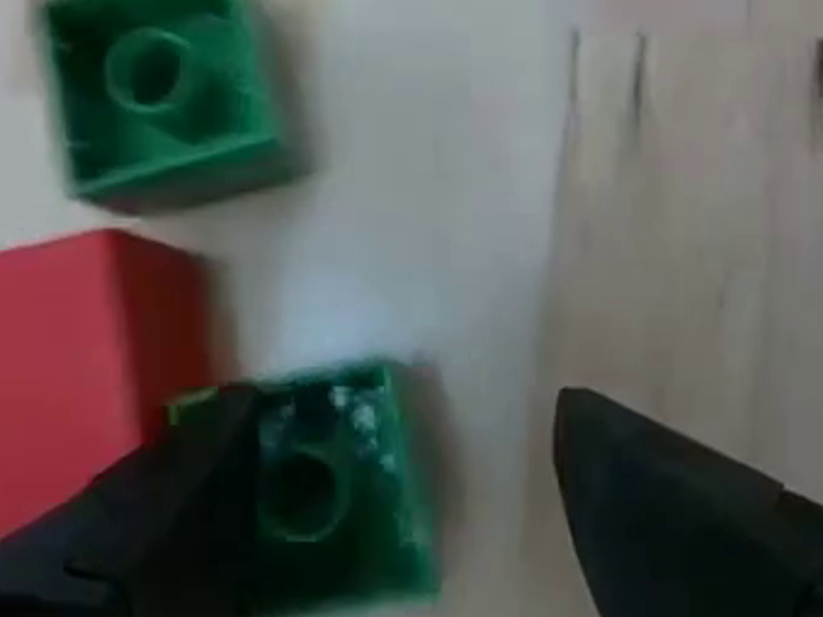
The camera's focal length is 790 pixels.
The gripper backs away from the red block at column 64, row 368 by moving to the right.
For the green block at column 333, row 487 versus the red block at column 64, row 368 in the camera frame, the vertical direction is down.
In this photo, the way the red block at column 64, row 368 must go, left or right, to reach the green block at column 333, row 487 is right.
